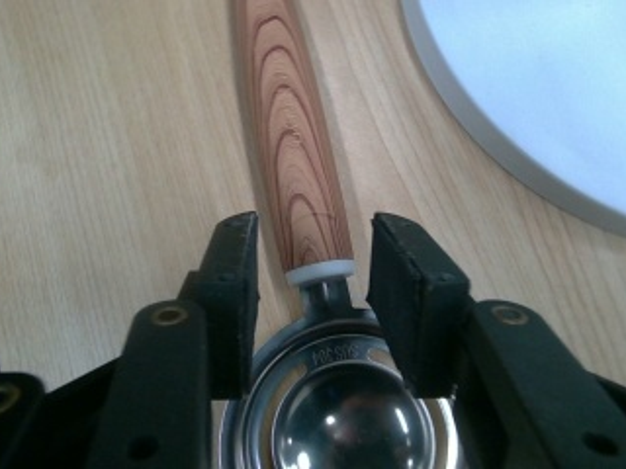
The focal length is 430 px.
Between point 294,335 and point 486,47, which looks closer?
point 294,335

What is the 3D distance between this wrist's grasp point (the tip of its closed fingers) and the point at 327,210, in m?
0.015

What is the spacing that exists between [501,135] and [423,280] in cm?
8.7

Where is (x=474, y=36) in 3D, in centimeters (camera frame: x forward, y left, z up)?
(14.5, -5.4, 6.7)

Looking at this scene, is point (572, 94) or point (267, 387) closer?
point (267, 387)

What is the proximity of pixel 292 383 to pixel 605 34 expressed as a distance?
0.155 m

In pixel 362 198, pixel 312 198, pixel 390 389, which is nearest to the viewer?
pixel 390 389

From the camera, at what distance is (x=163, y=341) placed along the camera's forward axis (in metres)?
0.062

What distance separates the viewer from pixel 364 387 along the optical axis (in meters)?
0.098

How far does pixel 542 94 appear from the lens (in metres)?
0.143

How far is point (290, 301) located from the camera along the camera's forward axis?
13.4 cm

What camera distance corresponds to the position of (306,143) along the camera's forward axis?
12.4cm

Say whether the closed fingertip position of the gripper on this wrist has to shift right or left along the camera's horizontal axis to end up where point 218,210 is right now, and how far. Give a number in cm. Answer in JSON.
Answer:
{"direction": "left", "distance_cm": 3.4}

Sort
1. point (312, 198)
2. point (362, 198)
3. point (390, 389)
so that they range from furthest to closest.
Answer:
1. point (362, 198)
2. point (312, 198)
3. point (390, 389)

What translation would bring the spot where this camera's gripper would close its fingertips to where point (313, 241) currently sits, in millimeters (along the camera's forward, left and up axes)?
(5, 3, 5)

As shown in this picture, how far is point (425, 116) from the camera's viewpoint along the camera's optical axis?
0.490 ft

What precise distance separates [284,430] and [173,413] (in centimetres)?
5.5

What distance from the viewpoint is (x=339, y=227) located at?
0.121 meters

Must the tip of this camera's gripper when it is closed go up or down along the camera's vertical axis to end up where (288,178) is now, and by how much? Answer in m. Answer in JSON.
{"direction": "up", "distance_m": 0.022}

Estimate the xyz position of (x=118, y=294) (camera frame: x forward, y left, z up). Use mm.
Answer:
(131, 62, -19)

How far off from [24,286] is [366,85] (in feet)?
0.433

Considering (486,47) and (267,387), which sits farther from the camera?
(486,47)

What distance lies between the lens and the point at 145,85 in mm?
145

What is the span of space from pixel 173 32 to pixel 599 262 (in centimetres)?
16.6

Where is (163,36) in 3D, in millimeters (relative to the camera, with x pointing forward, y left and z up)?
(149, 54, 71)

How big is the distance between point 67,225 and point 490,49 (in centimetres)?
15.2

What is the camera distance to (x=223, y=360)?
2.93 inches
